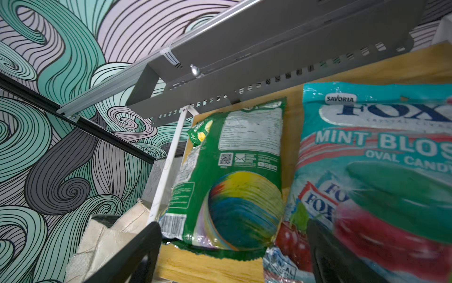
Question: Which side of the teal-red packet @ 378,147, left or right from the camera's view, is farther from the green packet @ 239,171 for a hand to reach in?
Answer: right

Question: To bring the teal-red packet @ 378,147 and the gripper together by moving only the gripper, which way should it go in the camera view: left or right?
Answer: right

